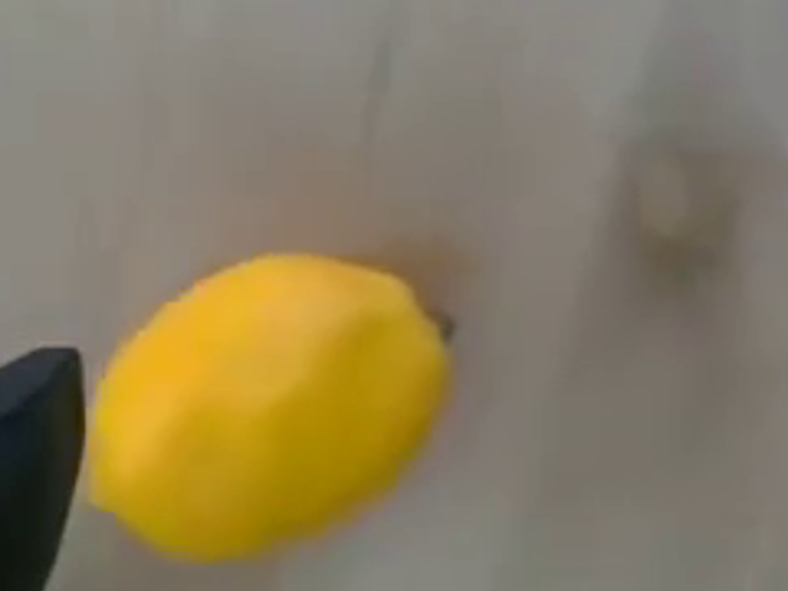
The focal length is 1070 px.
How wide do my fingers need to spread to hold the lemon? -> Approximately 2.5 inches
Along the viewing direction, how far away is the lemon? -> Approximately 7.0 inches
